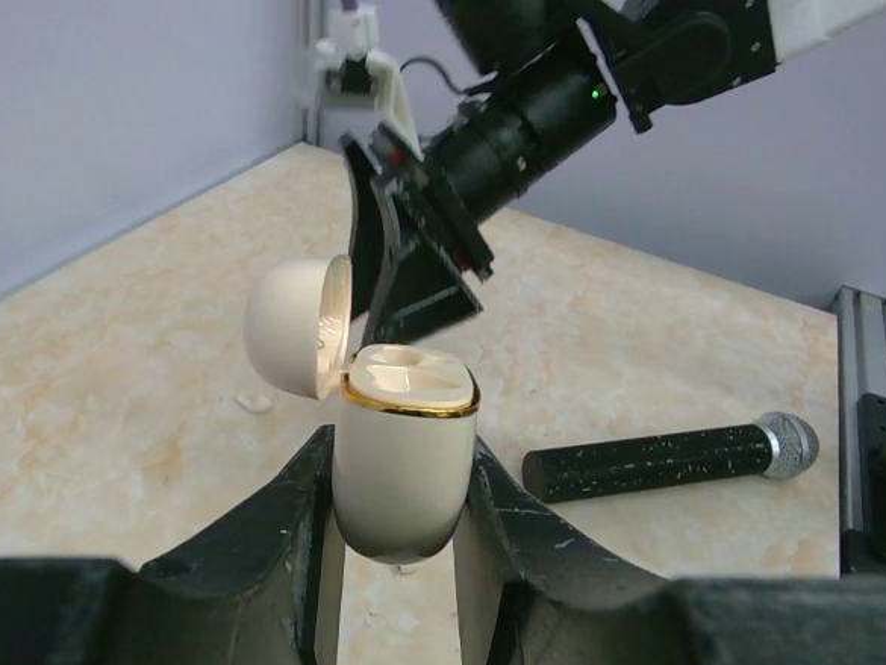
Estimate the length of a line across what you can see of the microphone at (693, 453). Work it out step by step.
Real size ≈ 22.6 cm
Edges: (523, 472), (817, 441)
Size in pixels = √((817 - 523)² + (472 - 441)²) = 296 px
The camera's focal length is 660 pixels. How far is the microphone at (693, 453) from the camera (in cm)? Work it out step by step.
Depth = focal length × real size / size in pixels = 660 × 22.6 / 296 = 50.4 cm
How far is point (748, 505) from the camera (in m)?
0.49
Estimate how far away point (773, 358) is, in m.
0.64
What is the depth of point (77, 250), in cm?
68.1
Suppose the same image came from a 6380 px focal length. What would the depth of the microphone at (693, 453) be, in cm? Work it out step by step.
Depth = focal length × real size / size in pixels = 6380 × 22.6 / 296 = 487.1 cm
